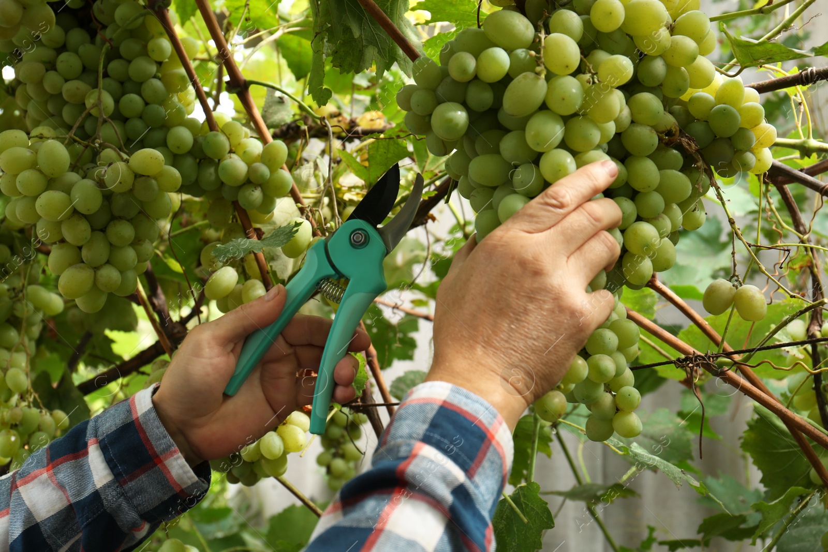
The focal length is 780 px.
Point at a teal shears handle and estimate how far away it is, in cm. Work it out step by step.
Pixel: (289, 311)
Opposite edges: (226, 392), (324, 240)
Span in the image = sqrt((324 - 226)^2 + (392 - 240)^2) = 181 px
True span: about 12.3 cm
Distance from the camera = focal length * true span / span in the image = 780 * 12.3 / 181 = 53.0 cm
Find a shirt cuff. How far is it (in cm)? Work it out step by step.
Pixel: (150, 460)
Opposite edges: (115, 405), (181, 513)
Span in the image = sqrt((181 - 115)^2 + (513 - 405)^2) = 127 px
True span: about 9.3 cm
Distance from the camera = focal length * true span / span in the image = 780 * 9.3 / 127 = 57.1 cm
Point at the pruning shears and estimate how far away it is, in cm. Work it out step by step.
Pixel: (326, 274)
Opposite edges: (234, 393), (418, 175)
Span in the image = sqrt((418 - 234)^2 + (393 - 175)^2) = 285 px
True span: about 19.1 cm
Distance from the camera = focal length * true span / span in the image = 780 * 19.1 / 285 = 52.3 cm
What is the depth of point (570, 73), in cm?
43.6
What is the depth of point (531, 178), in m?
0.445
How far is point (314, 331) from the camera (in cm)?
57.9
